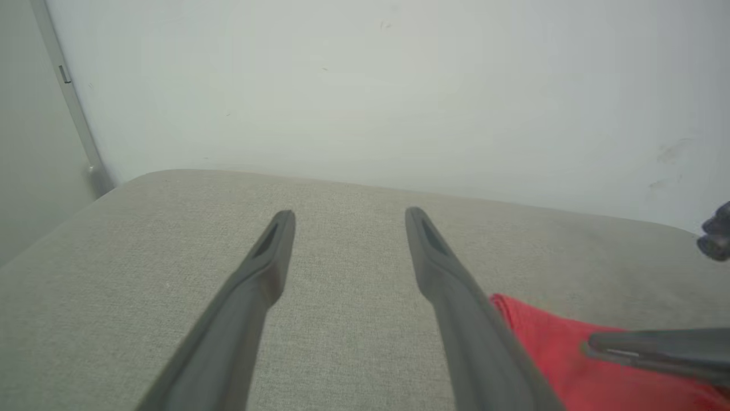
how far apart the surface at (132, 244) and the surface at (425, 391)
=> 33.9 cm.
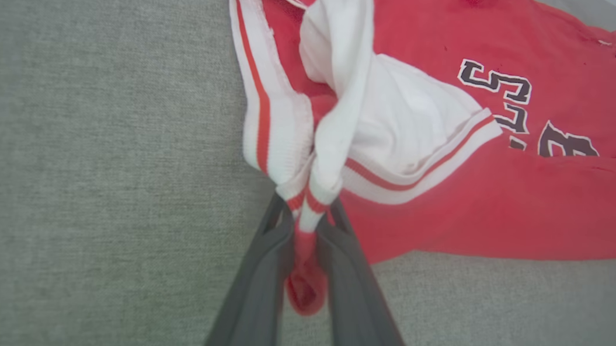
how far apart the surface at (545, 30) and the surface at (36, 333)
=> 40.6 cm.
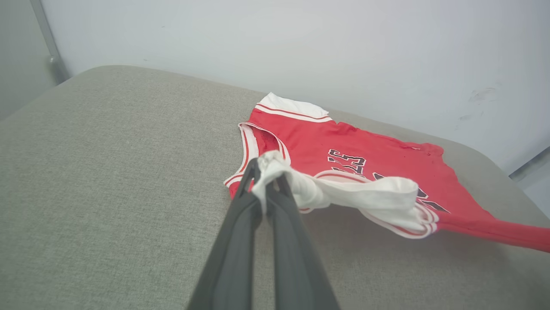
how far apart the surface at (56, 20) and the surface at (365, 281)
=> 97.9 cm.
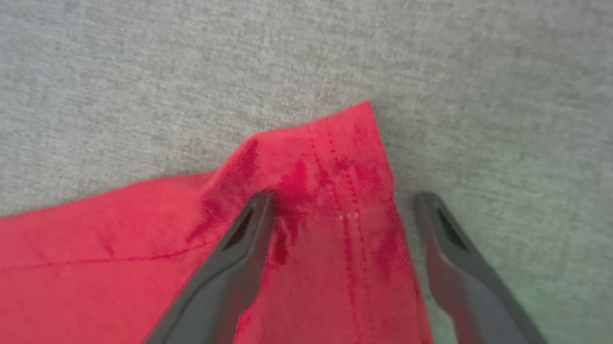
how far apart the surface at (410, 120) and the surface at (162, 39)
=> 7.5 cm.
